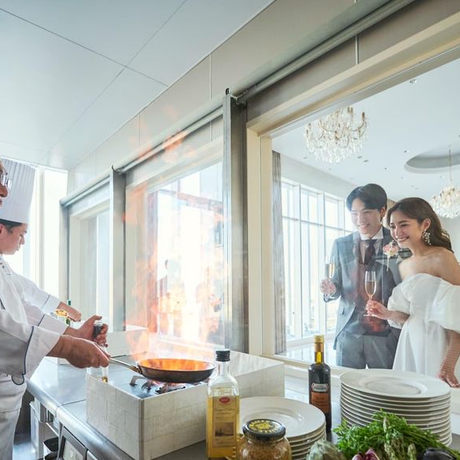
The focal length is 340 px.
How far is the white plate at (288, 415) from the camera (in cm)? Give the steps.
Opposite edges: (240, 408), (325, 426)
Actual size ≈ 23.7 cm
Size in the image = sqrt((325 - 240)^2 + (426 - 408)^2) = 87 px
Distance from the camera = focal length * actual size / size in the image = 340 * 23.7 / 87 = 92.6 cm
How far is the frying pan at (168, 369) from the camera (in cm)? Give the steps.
Opposite edges: (111, 362), (214, 366)
Actual size ≈ 31.9 cm
Size in the image = sqrt((214 - 111)^2 + (366 - 362)^2) = 103 px
Distance from the camera = focal length * actual size / size in the image = 340 * 31.9 / 103 = 105.3 cm
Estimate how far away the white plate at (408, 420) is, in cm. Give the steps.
Opposite edges: (339, 415), (450, 423)
Actual size ≈ 27.4 cm
Size in the image = sqrt((450 - 339)^2 + (423 - 415)^2) = 111 px
Distance from the camera = focal length * actual size / size in the image = 340 * 27.4 / 111 = 83.9 cm
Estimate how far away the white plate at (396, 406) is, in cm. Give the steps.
Opposite edges: (339, 411), (450, 412)
Actual size ≈ 27.5 cm
Size in the image = sqrt((450 - 339)^2 + (412 - 411)^2) = 111 px
Distance from the camera = focal length * actual size / size in the image = 340 * 27.5 / 111 = 84.2 cm
